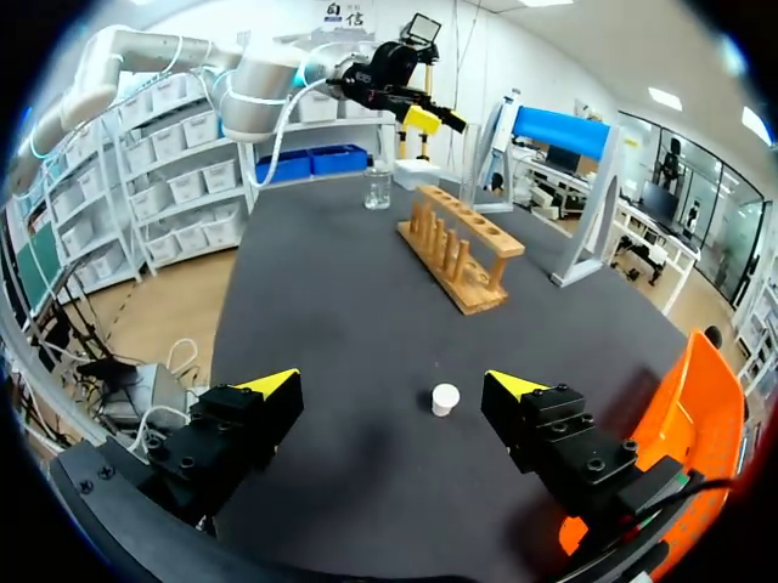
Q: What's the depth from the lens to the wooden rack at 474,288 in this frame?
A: 31.5 cm
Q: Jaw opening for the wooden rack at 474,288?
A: 10.5 cm
